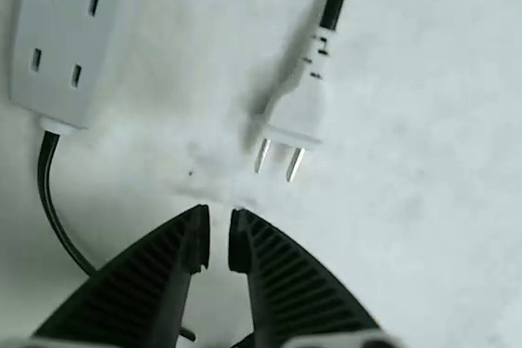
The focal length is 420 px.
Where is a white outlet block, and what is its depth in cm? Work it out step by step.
Position in the image: (64, 32)
Edges: (12, 22), (111, 45)
Size in the image = sqrt((111 - 12)**2 + (45 - 22)**2) = 102 px
Physical size ~ 3.0 cm
Depth = focal length * physical size / size in the image = 420 * 3.0 / 102 = 12.4 cm
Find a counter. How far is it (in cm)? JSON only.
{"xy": [454, 223], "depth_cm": 17.3}
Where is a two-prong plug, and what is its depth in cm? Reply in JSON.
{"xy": [295, 121], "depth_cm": 14.8}
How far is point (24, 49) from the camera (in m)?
0.134
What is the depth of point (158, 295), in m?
0.094
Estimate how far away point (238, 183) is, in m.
0.167
